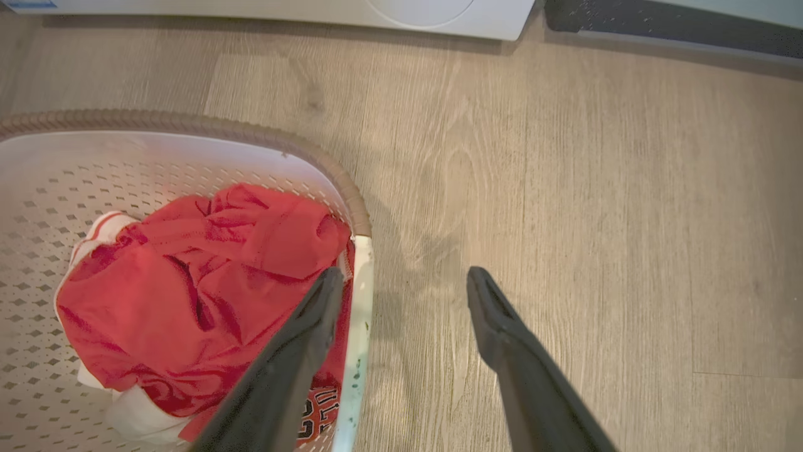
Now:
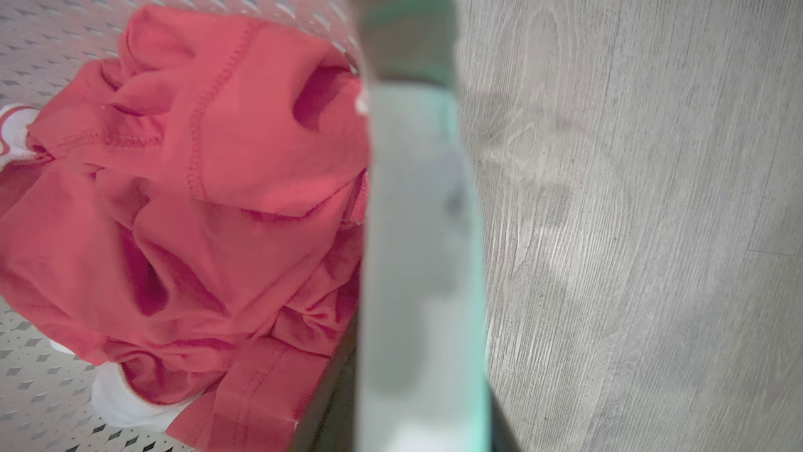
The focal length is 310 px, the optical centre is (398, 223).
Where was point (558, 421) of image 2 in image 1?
out of view
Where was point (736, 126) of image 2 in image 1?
[649, 248]
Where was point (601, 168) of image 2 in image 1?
[530, 290]
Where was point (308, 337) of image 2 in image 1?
out of view
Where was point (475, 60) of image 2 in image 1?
[401, 189]
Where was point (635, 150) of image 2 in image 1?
[559, 273]
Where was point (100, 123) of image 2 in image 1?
moved
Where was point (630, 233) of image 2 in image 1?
[571, 360]
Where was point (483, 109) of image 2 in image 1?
[411, 233]
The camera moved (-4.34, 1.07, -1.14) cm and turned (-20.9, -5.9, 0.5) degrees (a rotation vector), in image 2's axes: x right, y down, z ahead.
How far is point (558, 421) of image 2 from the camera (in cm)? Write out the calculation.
Match in image 1: out of view, so can't triangulate
Estimated depth ≈ 38.1 cm
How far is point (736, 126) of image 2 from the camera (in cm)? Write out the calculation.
Match in image 1: (649, 248)
Lens distortion: too large to triangulate
Estimated depth ≈ 29.4 cm
